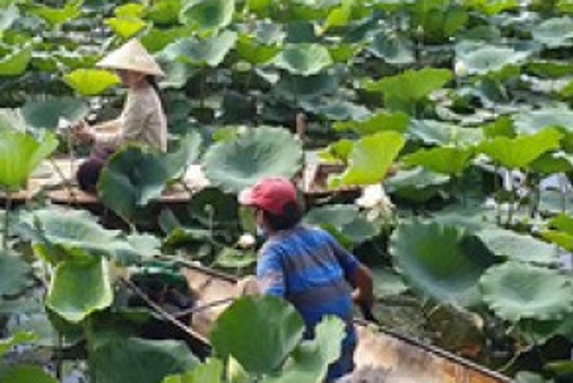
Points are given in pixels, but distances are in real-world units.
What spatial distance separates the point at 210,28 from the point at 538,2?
2.41m

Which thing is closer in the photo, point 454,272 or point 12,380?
point 12,380

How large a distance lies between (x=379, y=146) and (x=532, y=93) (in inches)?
104

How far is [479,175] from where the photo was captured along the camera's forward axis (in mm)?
5159

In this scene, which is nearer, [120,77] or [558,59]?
[120,77]

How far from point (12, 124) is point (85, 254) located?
141 cm

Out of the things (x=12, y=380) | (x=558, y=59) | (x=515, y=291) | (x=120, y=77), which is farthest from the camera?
(x=558, y=59)

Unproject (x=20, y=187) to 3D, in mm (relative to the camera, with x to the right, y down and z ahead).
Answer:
(-848, -10, 4018)

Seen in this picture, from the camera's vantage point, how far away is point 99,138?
525 cm

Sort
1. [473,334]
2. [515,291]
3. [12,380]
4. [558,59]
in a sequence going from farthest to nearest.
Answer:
[558,59], [473,334], [515,291], [12,380]

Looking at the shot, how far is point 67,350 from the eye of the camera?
160 inches

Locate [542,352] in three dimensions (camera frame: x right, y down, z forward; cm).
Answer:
(80, 50, 419)

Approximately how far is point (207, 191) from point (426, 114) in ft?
4.79

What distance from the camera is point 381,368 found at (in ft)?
12.7

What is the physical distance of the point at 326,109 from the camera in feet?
20.6

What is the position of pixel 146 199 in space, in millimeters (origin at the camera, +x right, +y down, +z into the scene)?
(-503, 29, 4565)

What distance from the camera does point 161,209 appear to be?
512 cm

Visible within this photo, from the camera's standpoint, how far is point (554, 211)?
4.86 metres

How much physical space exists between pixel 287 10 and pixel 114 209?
3083 mm

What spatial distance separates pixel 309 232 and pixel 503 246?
61 cm

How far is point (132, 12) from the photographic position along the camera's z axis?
7.27m

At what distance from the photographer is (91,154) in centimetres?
539

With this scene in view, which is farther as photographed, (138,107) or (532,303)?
(138,107)
